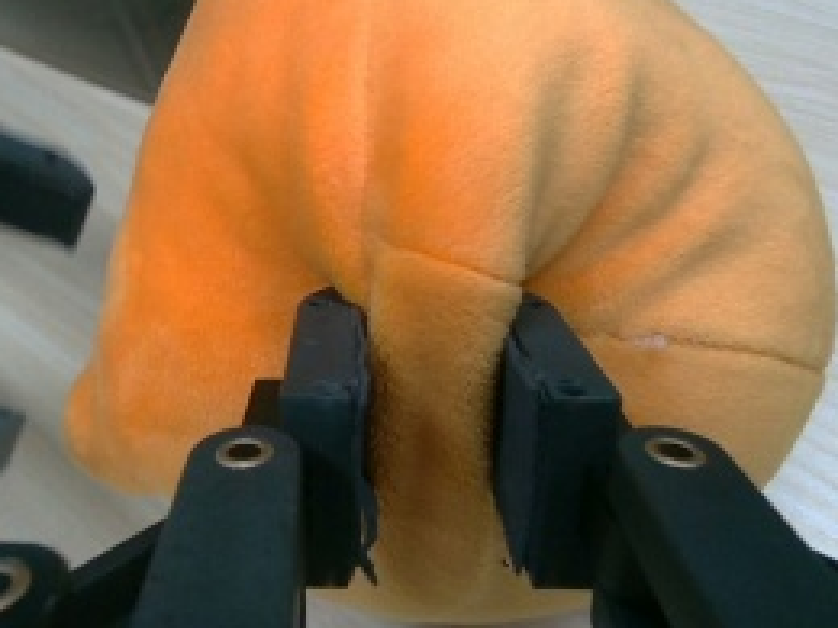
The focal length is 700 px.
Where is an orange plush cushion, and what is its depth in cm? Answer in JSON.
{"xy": [459, 130], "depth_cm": 7.9}
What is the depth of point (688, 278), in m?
0.095
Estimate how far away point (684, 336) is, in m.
0.095
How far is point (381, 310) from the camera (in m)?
0.085
